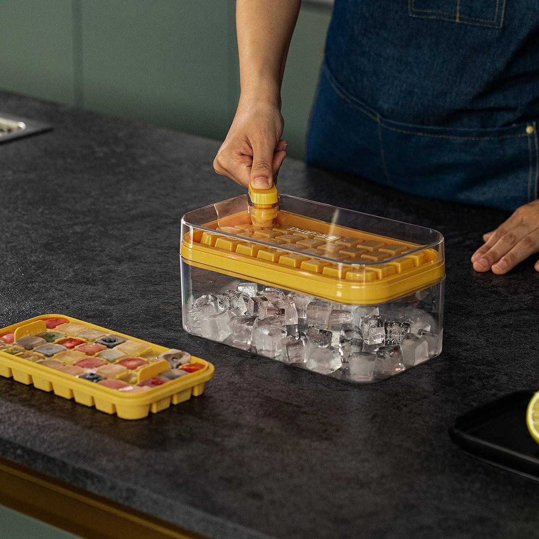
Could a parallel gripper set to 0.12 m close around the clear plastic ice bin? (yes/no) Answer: No
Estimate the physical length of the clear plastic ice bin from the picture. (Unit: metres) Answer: 0.24 m
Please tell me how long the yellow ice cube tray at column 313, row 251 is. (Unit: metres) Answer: 0.24 m
